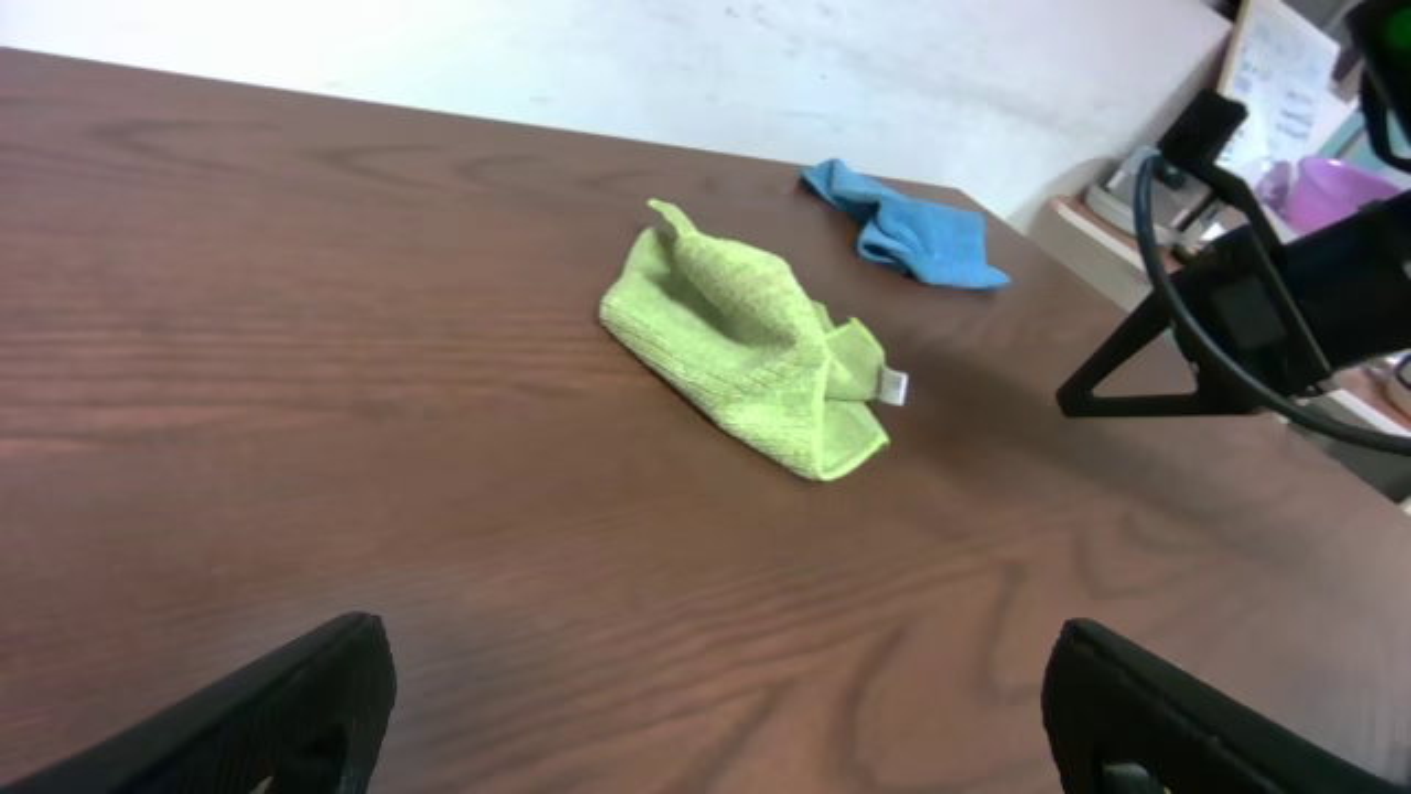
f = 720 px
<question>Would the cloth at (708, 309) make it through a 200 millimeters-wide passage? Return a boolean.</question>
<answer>true</answer>
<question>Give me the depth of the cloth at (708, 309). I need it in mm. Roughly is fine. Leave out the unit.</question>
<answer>453</answer>
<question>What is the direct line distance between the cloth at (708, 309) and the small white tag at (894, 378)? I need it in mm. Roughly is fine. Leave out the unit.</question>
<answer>124</answer>
